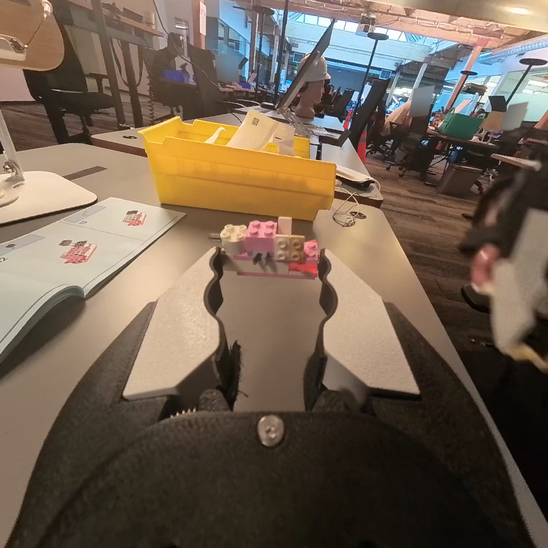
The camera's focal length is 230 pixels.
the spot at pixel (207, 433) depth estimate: 0.049 m
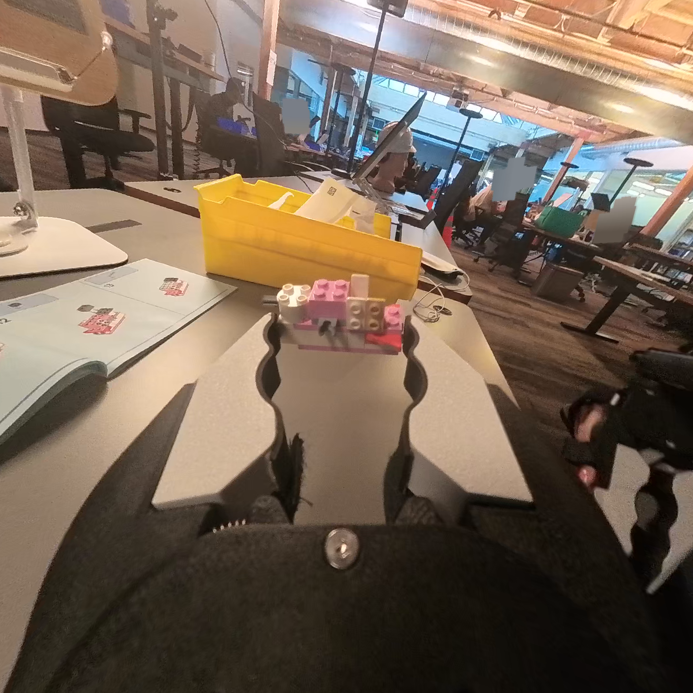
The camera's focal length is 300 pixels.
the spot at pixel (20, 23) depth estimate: 0.269 m
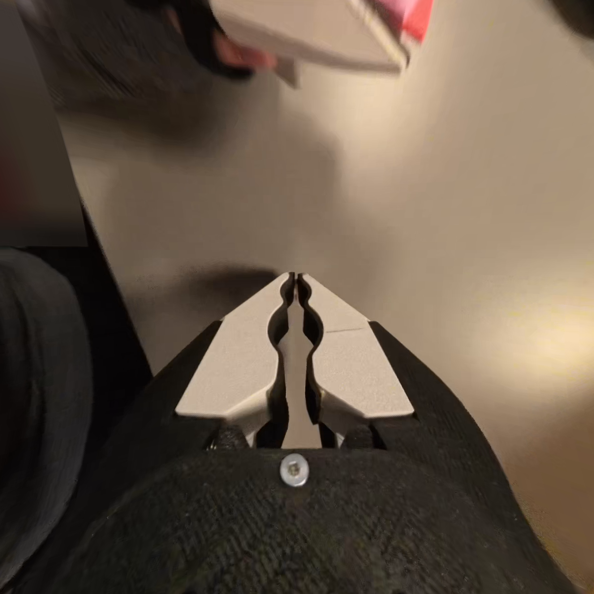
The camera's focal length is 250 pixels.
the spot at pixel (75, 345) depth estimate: 0.245 m
